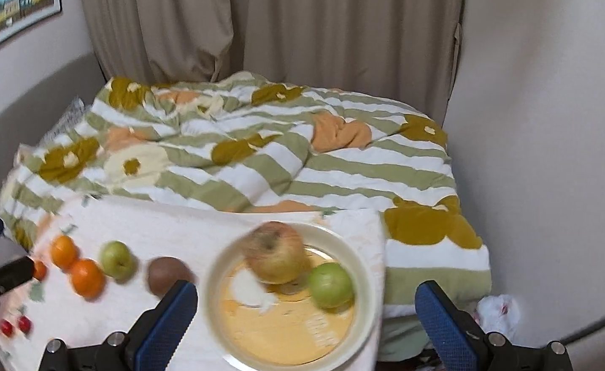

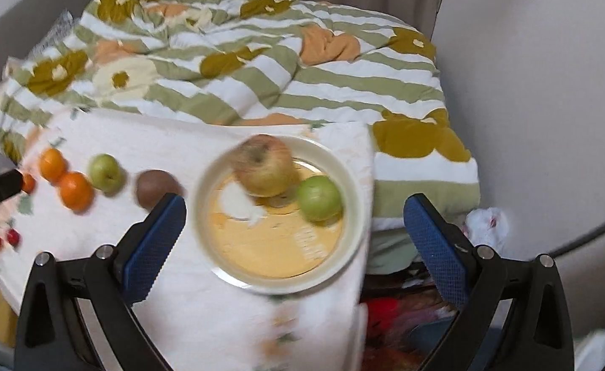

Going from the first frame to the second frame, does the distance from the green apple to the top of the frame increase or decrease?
decrease
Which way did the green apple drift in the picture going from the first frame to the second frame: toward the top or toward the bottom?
toward the top
